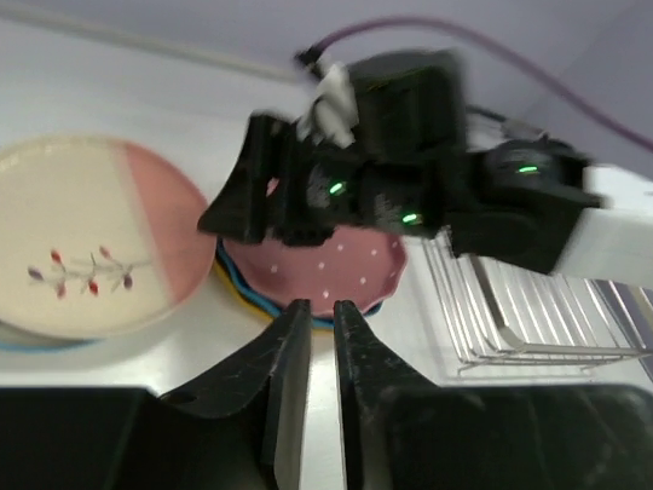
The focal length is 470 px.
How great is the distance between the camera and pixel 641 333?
78.1 cm

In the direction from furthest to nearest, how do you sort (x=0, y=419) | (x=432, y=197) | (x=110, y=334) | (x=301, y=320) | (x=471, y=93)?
(x=471, y=93) → (x=110, y=334) → (x=432, y=197) → (x=301, y=320) → (x=0, y=419)

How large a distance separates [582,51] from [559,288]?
1.547ft

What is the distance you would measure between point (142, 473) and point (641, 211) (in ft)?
0.976

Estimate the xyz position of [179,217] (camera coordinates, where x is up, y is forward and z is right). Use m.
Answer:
(0.026, 0.456, -0.140)

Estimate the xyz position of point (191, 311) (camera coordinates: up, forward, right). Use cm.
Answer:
(-6.1, 43.6, -12.4)

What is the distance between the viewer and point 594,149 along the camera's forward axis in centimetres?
86.8

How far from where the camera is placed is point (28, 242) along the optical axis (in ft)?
1.302

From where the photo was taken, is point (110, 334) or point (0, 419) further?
point (110, 334)

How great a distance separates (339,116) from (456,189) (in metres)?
0.092

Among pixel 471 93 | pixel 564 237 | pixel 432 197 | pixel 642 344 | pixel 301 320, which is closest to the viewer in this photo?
pixel 301 320

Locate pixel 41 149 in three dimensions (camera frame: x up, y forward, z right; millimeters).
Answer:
(90, 451, -268)

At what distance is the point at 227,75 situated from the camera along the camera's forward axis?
67.2 cm

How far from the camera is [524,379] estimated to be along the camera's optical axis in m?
0.590

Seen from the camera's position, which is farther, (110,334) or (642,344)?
(642,344)

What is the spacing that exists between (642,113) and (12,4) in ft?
3.094

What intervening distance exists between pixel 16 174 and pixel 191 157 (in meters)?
0.176

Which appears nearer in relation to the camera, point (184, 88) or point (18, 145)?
point (18, 145)

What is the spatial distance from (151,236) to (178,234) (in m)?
0.024

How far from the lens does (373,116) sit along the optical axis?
0.273 meters

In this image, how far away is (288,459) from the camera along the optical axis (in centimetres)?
8.3

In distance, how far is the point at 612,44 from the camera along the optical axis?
0.847 m

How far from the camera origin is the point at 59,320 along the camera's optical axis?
37.1 cm
